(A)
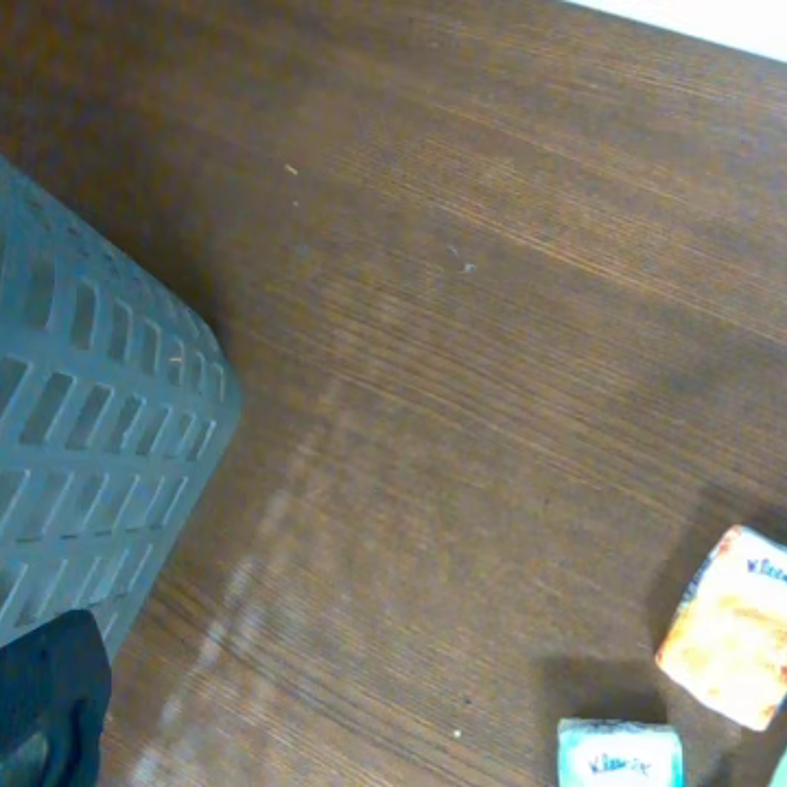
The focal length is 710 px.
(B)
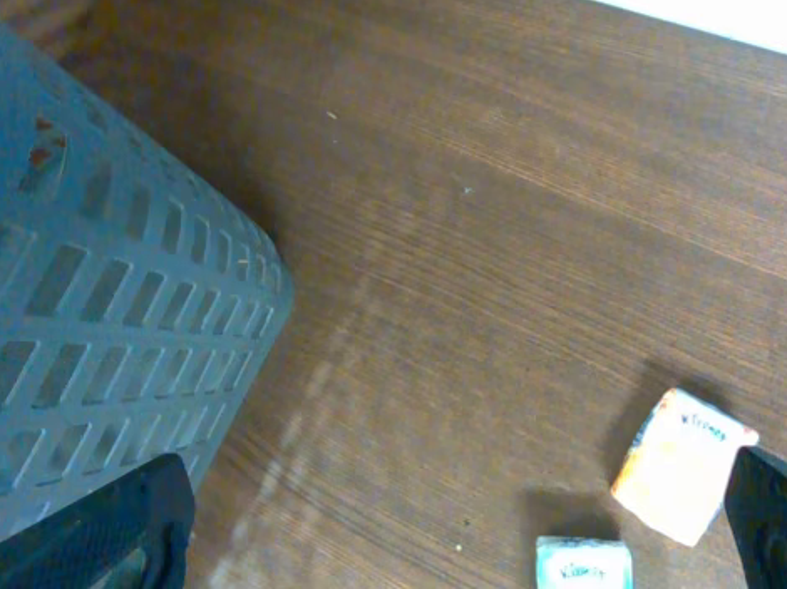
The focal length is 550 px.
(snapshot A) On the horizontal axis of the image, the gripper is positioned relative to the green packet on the left.
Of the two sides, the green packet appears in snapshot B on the right.
